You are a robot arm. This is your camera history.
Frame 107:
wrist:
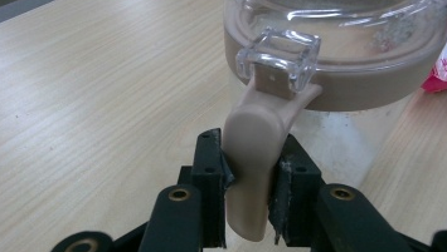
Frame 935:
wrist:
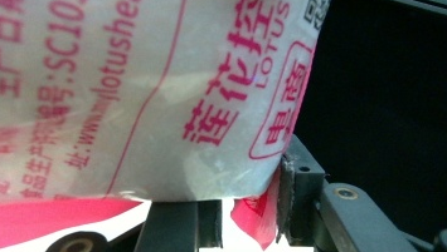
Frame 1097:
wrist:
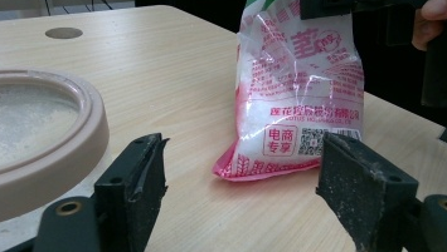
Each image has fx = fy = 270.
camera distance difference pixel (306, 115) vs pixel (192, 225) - 4.2 cm
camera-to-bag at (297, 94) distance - 23.2 cm
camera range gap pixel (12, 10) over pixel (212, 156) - 110.5 cm
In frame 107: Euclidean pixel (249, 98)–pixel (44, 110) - 21.4 cm
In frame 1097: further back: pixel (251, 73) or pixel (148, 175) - Pixel (251, 73)
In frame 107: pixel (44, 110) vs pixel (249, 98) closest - Pixel (249, 98)
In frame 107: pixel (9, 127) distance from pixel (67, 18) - 18.3 cm
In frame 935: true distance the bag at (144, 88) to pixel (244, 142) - 2.7 cm
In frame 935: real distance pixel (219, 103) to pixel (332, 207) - 3.9 cm
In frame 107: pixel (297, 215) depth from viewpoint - 7.7 cm
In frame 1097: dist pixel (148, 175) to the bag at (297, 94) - 17.7 cm
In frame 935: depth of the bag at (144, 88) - 5.6 cm
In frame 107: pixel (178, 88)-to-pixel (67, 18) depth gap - 10.9 cm
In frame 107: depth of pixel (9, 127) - 21.1 cm
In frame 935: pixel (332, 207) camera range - 6.8 cm
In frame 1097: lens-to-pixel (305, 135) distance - 21.6 cm
